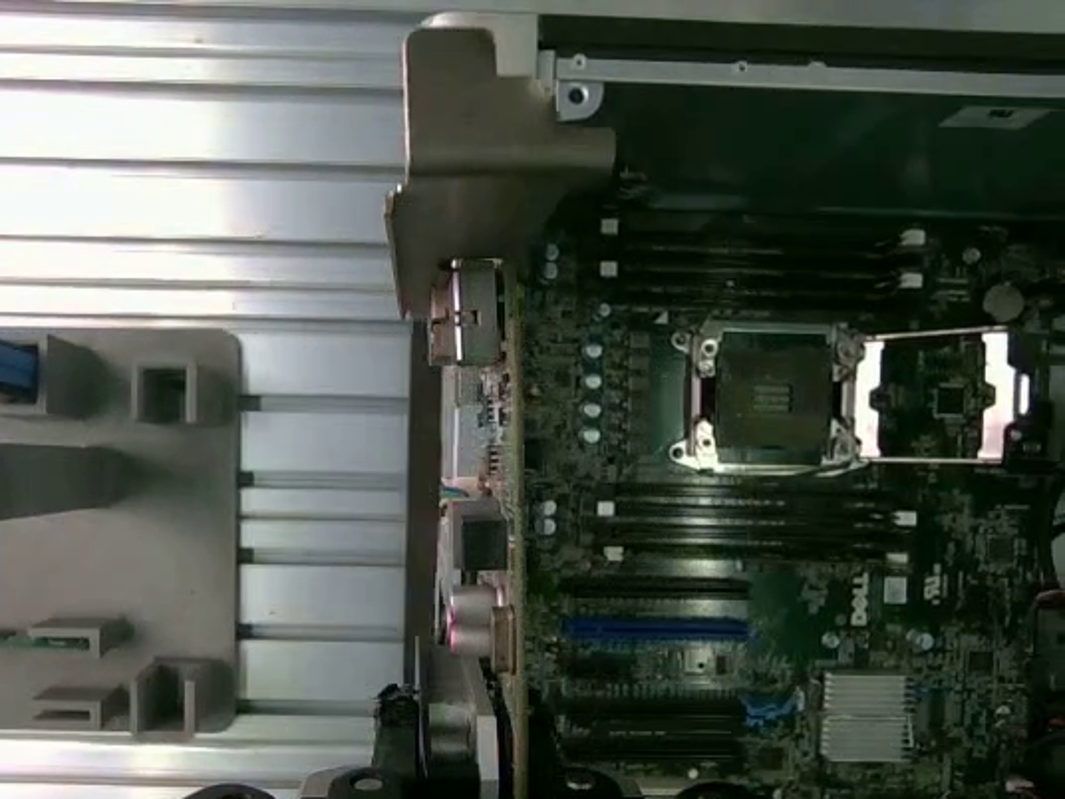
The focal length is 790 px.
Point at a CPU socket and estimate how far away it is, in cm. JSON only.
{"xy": [771, 386], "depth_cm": 38.7}
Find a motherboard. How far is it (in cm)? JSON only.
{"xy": [779, 448], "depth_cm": 38.8}
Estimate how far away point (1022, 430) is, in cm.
38.7
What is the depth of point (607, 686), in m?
0.393
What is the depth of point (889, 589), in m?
0.392
